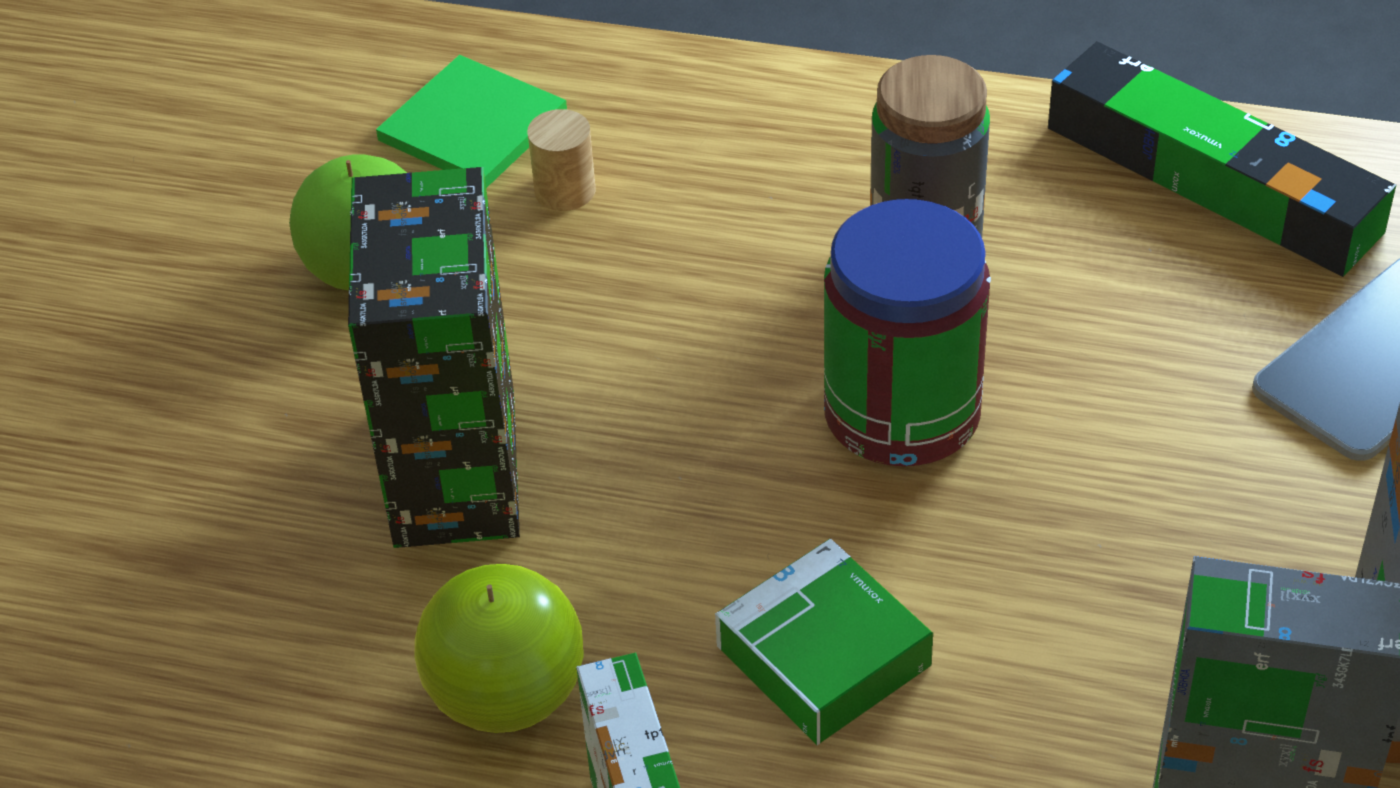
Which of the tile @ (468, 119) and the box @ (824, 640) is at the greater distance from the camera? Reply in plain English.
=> The tile sits farther back.
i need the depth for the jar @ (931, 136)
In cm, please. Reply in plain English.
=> About 127.1 cm from the camera.
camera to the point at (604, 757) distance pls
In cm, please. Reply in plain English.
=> Roughly 104.5 cm.
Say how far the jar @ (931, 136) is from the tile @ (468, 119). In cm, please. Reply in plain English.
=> Just about 31.5 cm.
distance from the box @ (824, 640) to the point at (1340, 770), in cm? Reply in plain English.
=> Best guess: 25.3 cm.
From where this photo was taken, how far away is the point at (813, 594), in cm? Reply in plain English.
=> Close to 117.8 cm.
